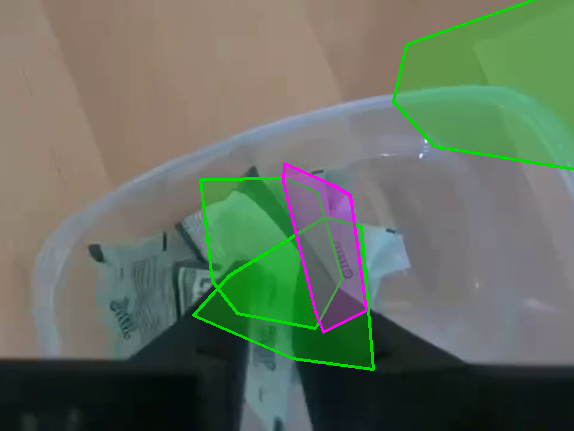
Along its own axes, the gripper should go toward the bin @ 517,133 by 0.09 m to the right and 0.04 m up.
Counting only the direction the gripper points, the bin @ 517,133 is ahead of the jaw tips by 0.04 m.
